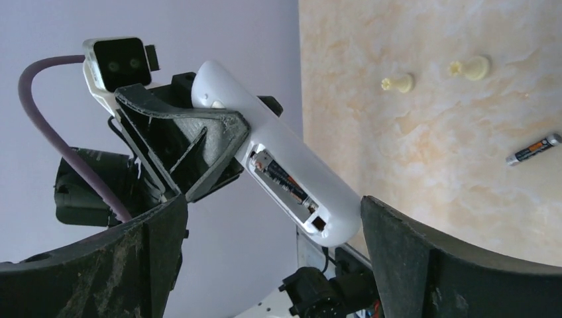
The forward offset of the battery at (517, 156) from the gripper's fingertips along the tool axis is 8.9 cm.
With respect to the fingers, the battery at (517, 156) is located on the right.
